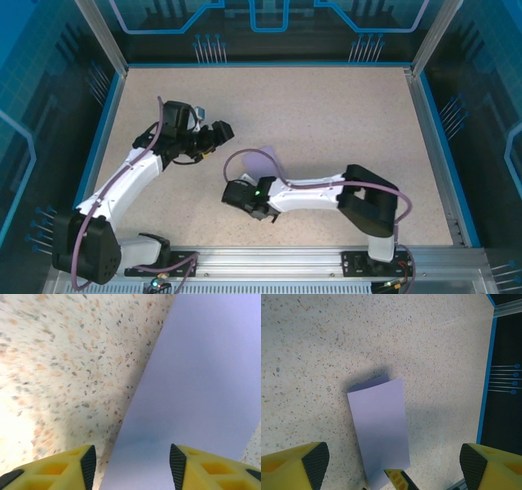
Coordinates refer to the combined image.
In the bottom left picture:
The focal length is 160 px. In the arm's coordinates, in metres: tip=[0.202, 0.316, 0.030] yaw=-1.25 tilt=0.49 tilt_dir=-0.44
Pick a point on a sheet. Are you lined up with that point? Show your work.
Sheet: at (195, 388)
Spot straight below the gripper: (123, 439)
Offset right in the picture ≈ 0.059 m
Offset up in the picture ≈ 0.035 m
Picture right, in the arm's axes = (cos(yaw), sin(yaw)) = (cos(-1.25), sin(-1.25)) = (0.315, -0.949)
Picture up, in the arm's axes = (-sin(yaw), cos(yaw)) = (0.949, 0.315)
Move = offset right * picture right + offset up * picture up = 0.059 * (0.315, -0.949) + 0.035 * (0.949, 0.315) = (0.052, -0.045) m
Target = tip + move = (0.202, 0.316) + (0.052, -0.045) = (0.254, 0.271) m
Length of the move = sqrt(0.052^2 + (-0.045)^2) = 0.069 m
Lined up (within 0.02 m)? 0.069 >= 0.02, so no
